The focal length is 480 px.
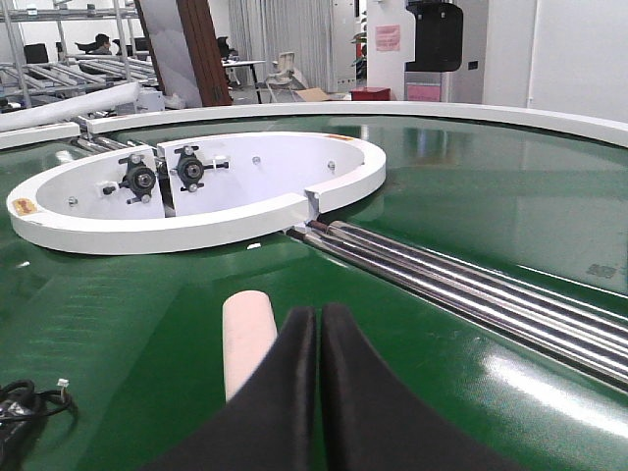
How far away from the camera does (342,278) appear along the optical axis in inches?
21.08

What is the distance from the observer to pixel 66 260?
0.613 m

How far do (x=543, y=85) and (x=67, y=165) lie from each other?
3.317 meters

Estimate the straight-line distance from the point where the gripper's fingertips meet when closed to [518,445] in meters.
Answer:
0.257

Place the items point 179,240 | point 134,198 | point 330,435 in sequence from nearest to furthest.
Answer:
point 330,435 → point 179,240 → point 134,198

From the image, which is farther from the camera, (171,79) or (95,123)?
(171,79)

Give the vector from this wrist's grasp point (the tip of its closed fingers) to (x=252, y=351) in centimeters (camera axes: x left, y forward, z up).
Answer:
(4.1, 20.3, -5.9)

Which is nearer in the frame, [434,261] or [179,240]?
[434,261]

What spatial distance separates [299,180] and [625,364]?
0.825m

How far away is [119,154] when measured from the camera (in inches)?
39.88

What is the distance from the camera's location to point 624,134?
1023 millimetres

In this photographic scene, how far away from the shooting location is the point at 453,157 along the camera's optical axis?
1017 mm

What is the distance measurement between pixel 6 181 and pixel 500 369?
40.29 inches

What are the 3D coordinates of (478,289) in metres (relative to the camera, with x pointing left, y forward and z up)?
(-0.168, 0.497, -0.073)

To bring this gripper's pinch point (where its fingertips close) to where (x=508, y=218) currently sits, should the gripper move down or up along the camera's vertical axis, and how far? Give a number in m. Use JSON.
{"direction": "up", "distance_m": 0.031}

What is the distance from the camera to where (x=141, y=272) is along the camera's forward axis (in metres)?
0.573

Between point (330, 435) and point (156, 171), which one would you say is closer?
point (330, 435)

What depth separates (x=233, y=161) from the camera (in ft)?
3.770

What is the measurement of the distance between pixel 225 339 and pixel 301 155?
80.5 cm

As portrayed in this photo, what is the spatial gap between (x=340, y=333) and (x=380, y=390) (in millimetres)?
22

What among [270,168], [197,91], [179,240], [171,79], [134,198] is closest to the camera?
[179,240]

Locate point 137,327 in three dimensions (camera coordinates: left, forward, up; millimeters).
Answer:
(168, 465, -104)

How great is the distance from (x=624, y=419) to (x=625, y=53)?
3367 mm

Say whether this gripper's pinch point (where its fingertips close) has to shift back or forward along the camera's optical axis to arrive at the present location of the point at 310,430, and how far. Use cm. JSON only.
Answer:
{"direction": "back", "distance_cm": 4.6}

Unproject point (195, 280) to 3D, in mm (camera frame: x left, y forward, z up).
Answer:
(134, 547, -69)

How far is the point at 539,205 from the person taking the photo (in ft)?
2.369

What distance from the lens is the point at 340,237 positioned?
2.098 ft
